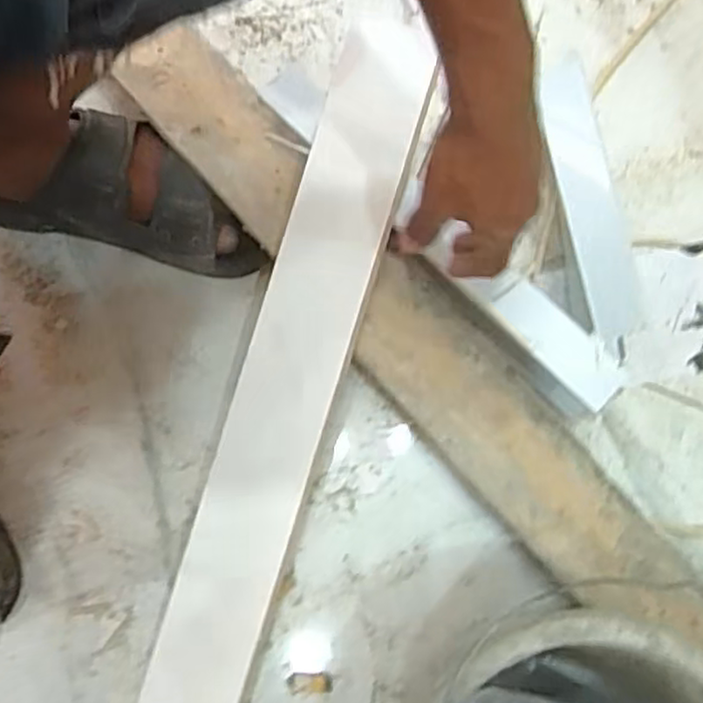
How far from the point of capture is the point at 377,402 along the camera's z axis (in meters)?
0.57

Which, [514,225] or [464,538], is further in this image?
[464,538]

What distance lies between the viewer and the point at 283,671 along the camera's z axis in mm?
534

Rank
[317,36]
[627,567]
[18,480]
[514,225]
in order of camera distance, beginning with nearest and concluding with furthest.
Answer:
[514,225]
[627,567]
[18,480]
[317,36]

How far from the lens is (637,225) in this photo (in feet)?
1.94

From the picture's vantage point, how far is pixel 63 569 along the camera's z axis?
555 mm

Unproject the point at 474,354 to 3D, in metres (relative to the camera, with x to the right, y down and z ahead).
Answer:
(0.096, 0.002, 0.545)

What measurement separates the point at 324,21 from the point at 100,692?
1.933 ft

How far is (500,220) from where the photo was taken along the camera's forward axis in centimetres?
37.7

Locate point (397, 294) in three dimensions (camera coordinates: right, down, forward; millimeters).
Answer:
(36, -45, 548)

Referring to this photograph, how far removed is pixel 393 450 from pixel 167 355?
0.20 m

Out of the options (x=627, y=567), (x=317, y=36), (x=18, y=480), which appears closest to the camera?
(x=627, y=567)

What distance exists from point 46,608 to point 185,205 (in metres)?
0.33

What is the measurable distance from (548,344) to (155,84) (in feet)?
1.24

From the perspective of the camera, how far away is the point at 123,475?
0.57 m

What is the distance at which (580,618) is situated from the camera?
39.3 centimetres

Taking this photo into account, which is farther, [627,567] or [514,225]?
[627,567]

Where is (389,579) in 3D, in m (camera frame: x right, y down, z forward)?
(0.029, 0.174, 0.541)

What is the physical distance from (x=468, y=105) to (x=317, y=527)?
13.81 inches

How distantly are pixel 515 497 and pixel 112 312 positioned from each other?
0.36 m

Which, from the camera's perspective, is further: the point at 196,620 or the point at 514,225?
the point at 196,620

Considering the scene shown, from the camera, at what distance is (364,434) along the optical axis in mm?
567

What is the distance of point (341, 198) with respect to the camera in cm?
50.9
